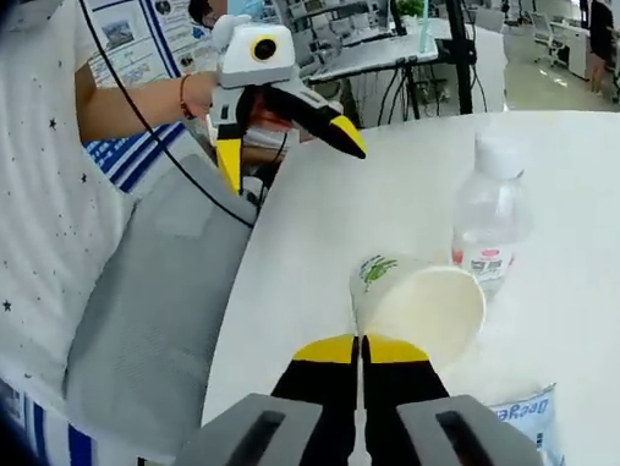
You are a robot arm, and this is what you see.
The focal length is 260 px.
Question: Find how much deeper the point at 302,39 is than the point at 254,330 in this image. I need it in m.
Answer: 3.264

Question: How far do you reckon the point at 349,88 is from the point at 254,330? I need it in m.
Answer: 1.828

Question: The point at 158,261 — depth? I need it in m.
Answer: 0.312

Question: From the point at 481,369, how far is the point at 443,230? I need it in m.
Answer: 0.175

